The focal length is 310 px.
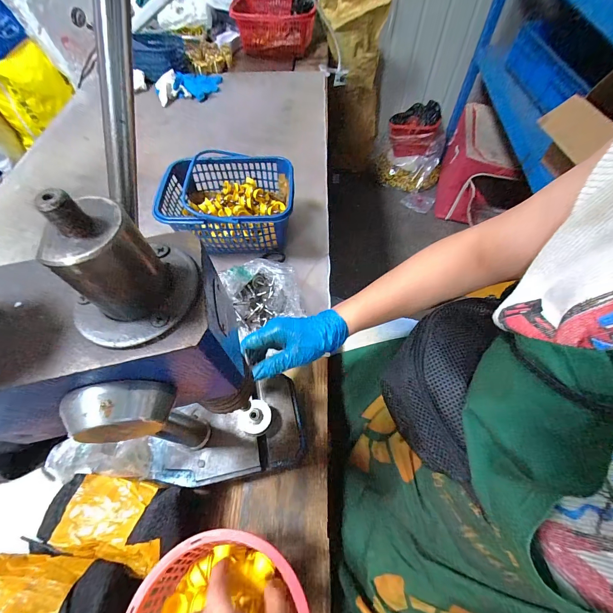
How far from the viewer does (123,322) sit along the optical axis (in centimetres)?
13.0

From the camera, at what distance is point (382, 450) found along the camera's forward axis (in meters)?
0.417

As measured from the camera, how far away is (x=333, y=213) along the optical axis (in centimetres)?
153.2

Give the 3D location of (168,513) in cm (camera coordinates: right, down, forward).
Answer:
(-15.5, 23.3, 34.4)

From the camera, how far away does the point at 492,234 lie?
0.335 metres

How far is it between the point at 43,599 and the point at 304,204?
682 millimetres

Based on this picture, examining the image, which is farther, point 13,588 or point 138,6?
point 138,6

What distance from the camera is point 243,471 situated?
390mm

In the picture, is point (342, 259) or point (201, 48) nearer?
point (201, 48)

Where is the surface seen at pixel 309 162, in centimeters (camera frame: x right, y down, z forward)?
(0.9, -39.5, 84.2)

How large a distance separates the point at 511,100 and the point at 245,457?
1.434m

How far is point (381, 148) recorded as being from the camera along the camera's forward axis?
4.984ft

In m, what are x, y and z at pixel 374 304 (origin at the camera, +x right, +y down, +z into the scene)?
(0.084, -0.002, 0.377)

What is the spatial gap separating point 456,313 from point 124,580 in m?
0.483

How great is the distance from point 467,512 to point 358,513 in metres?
0.174

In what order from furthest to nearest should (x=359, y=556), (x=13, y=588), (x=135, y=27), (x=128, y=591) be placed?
(x=135, y=27) > (x=359, y=556) > (x=128, y=591) > (x=13, y=588)

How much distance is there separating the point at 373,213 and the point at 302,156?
0.797 m

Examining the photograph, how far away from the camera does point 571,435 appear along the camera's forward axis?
0.632 feet

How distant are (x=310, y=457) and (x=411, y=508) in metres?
0.141

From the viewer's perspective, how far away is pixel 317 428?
45.8 cm

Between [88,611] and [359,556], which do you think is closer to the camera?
[88,611]

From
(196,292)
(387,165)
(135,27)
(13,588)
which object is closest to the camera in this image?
(196,292)

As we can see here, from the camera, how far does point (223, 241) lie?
565 mm
